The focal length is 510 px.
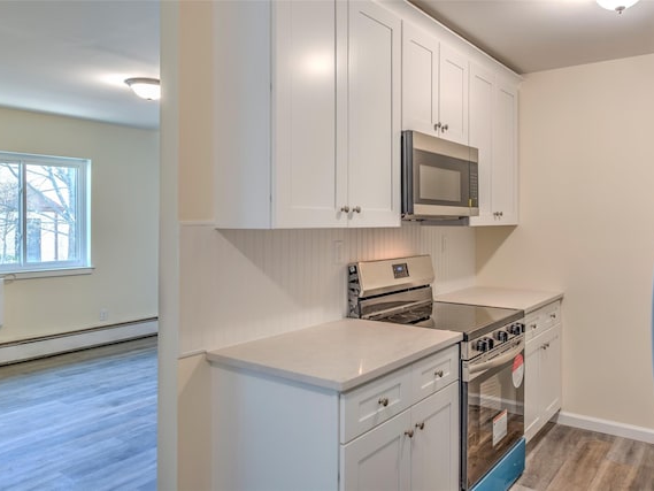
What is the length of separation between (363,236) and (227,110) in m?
1.08

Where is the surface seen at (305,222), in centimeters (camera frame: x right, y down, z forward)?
(-8, -8, 186)

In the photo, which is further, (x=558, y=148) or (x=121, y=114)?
(x=121, y=114)

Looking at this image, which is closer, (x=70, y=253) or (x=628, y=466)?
(x=628, y=466)

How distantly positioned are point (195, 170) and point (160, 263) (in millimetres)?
365

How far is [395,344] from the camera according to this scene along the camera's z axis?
2.00 metres

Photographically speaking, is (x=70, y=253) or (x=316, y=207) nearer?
(x=316, y=207)

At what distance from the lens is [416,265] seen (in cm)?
296

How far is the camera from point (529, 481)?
2680 mm

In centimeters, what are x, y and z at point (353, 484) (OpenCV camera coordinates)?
(8, 75, 159)

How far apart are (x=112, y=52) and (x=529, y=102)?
2.86m

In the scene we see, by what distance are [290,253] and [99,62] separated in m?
2.32

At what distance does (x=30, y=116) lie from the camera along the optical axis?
5.13m

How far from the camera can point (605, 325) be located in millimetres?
3335

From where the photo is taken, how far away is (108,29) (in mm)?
2957

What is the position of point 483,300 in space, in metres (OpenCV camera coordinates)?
(0.97, 0.34, 3.11)

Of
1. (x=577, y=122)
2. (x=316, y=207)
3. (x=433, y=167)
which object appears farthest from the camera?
(x=577, y=122)

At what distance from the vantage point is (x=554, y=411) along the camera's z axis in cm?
333

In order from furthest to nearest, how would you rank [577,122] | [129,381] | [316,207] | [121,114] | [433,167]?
[121,114], [129,381], [577,122], [433,167], [316,207]

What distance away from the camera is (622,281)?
3.27m

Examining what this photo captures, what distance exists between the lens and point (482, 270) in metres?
3.86

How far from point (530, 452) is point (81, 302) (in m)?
4.69

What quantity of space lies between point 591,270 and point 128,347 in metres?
4.64
